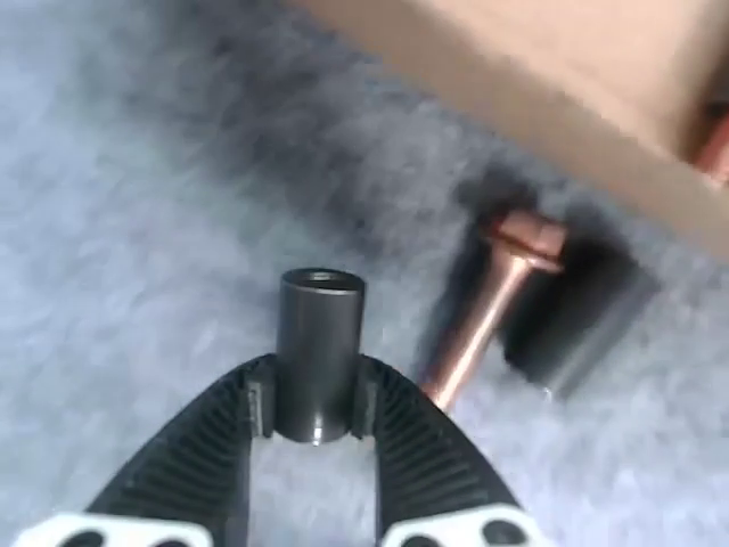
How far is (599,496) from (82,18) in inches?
7.21

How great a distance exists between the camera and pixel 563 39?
0.118 m

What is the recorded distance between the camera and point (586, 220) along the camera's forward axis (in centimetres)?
12.8

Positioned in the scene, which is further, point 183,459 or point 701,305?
point 701,305

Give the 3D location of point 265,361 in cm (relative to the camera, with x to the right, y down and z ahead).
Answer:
(-2.5, 2.1, 12.1)

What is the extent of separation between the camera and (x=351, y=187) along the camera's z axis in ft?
0.423

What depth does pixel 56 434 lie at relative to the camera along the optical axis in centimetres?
14.8

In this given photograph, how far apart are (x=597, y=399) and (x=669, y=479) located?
33 millimetres

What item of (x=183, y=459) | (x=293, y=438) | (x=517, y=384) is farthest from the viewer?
(x=517, y=384)

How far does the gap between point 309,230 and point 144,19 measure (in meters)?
0.062

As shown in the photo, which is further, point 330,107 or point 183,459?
point 330,107

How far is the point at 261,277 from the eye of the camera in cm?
13.5

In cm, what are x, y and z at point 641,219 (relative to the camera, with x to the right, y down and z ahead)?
(6.5, -1.3, 12.6)

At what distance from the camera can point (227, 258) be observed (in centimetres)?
13.4

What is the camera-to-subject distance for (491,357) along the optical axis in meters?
0.138

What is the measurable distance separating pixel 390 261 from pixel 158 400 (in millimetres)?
76

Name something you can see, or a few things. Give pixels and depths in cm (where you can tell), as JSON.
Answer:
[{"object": "gray counter", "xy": [138, 205], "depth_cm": 13.2}, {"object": "dark sleeve", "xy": [320, 331], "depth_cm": 11.0}, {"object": "cardboard box", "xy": [535, 103]}, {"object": "copper bolt", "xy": [492, 305], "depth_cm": 12.6}]

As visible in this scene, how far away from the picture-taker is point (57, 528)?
0.072 meters
